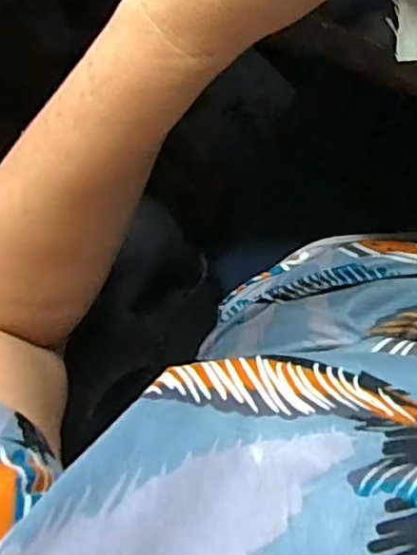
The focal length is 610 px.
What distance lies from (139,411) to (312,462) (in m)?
0.065

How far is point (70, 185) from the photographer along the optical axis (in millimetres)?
267

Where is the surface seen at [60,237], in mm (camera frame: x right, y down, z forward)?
(-66, -21, 286)

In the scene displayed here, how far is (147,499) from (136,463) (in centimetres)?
1.2

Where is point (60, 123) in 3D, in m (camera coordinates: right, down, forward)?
(-0.064, -0.068, 0.262)

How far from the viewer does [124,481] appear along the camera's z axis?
0.216m

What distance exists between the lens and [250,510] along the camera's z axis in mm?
224

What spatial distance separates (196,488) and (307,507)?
38 mm

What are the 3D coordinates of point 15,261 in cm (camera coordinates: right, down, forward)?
(-8.4, -1.0, 28.5)

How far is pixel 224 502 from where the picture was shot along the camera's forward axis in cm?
22.3

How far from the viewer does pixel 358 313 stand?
0.339 metres

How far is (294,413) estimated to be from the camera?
0.254 m

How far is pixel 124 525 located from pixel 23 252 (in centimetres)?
12.7

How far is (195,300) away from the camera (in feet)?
1.512

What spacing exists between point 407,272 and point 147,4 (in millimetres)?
220

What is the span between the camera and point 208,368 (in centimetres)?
26.8

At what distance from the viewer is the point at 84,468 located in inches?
8.42
